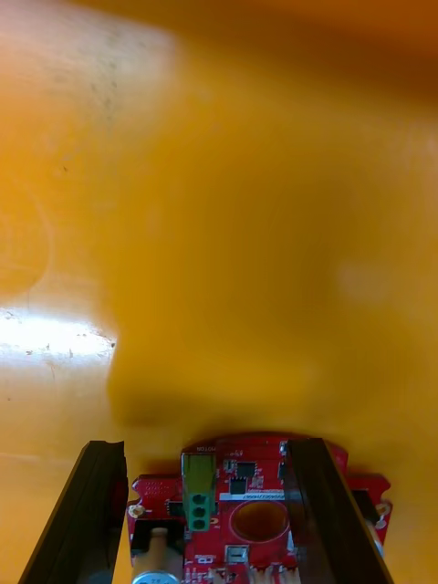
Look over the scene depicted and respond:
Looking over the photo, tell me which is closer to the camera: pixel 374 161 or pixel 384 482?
pixel 374 161

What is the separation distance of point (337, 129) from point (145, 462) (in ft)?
0.370

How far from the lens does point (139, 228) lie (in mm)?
82

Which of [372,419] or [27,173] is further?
[372,419]

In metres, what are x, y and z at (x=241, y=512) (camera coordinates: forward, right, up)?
(0.123, 0.011, -0.079)

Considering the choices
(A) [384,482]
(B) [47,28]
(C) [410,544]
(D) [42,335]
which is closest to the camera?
(B) [47,28]

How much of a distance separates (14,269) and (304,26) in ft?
0.267

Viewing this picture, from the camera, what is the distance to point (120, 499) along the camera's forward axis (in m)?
0.094

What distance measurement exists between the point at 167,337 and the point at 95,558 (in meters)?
0.050

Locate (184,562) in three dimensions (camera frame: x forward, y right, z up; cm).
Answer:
(12.7, -0.9, -10.0)

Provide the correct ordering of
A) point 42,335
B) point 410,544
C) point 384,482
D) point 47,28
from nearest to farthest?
point 47,28, point 42,335, point 384,482, point 410,544

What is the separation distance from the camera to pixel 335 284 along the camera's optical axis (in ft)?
0.292

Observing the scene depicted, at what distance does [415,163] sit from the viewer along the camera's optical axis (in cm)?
7.6

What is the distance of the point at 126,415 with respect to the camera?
110 millimetres

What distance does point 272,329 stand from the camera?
3.75 inches

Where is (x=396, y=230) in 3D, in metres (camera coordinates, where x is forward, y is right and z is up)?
(0.083, 0.043, 0.012)

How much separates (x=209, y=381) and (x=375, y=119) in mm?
77

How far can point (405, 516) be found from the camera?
13.5 cm

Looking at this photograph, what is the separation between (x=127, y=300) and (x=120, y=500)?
0.176 ft

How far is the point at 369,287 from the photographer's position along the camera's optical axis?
0.090 m

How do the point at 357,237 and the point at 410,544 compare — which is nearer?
the point at 357,237

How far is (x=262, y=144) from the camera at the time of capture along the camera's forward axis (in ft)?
0.243
